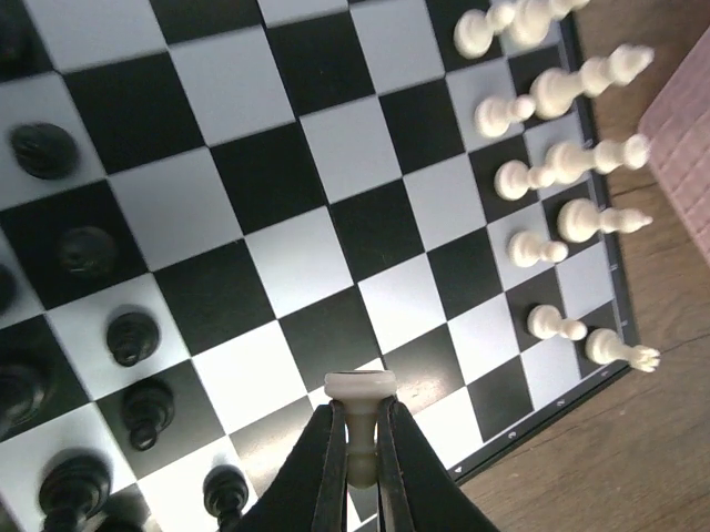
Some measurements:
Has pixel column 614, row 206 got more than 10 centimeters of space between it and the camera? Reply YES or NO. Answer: YES.
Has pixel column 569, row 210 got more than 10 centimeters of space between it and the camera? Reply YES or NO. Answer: YES.
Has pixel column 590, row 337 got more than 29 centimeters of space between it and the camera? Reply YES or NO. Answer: NO.
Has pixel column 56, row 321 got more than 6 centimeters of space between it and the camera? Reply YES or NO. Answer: YES.
